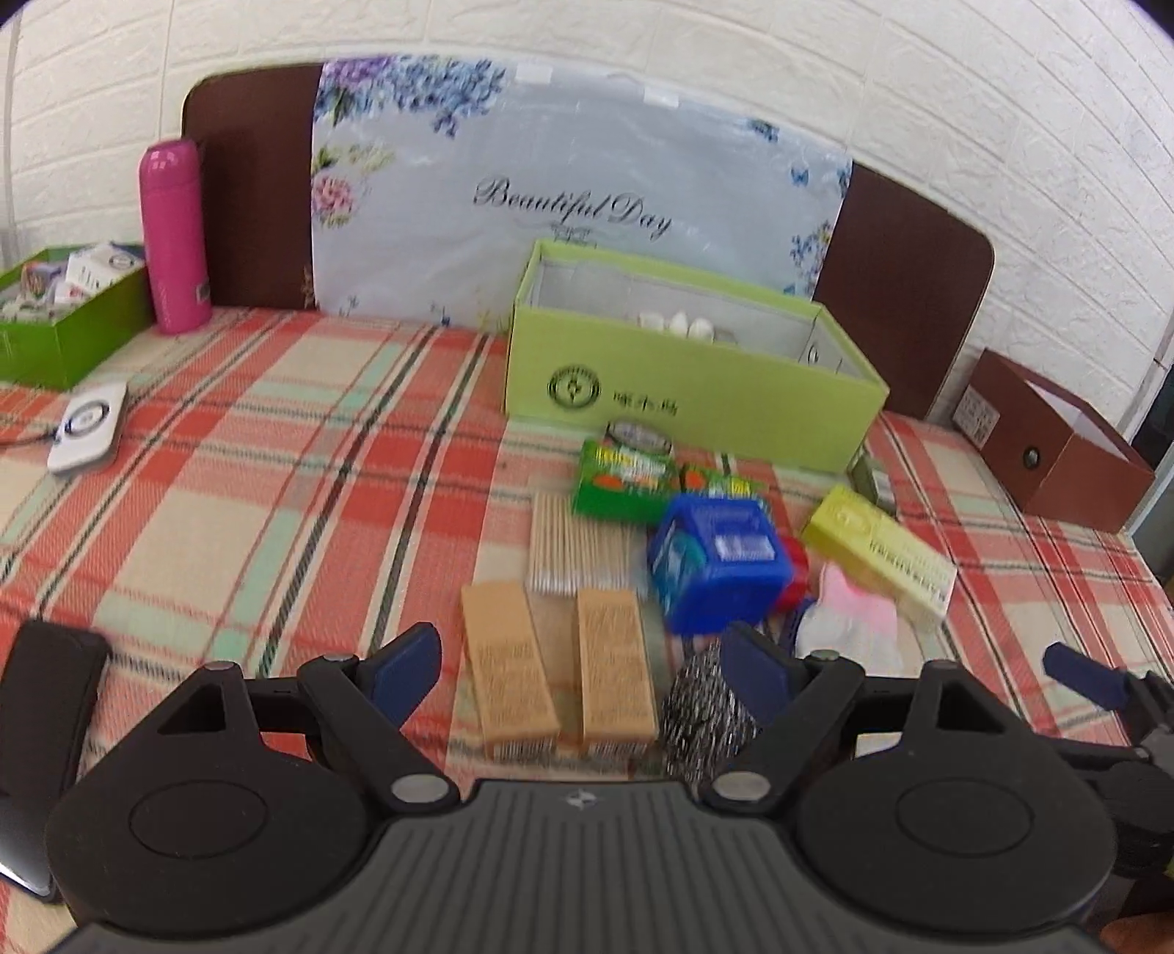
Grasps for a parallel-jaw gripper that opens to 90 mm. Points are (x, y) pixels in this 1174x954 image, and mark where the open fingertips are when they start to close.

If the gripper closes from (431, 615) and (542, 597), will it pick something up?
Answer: Yes

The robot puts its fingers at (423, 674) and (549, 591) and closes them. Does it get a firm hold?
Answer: Yes

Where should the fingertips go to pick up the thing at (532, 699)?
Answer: [[446, 684], [555, 649]]

